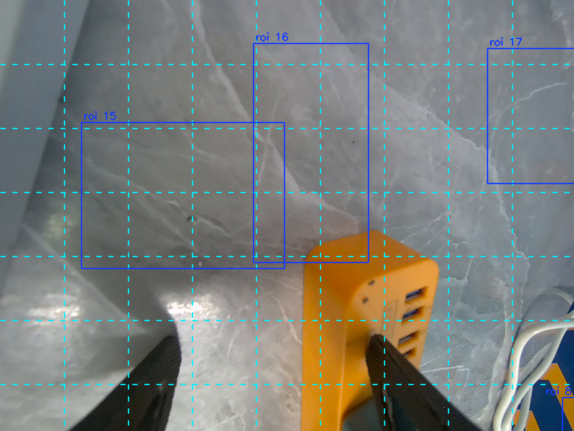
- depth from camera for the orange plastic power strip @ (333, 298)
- 92 mm.
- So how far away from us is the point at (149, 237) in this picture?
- 80 mm.
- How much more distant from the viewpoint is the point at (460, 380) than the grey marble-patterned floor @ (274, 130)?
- 149 mm.
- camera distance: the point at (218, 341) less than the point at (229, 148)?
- No.
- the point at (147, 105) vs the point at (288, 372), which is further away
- The point at (288, 372).
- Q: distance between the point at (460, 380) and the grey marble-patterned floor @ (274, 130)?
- 285 mm.
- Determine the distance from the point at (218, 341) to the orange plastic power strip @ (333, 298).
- 54 mm.
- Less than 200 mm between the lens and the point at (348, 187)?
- Yes.
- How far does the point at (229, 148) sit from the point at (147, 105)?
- 27 mm.
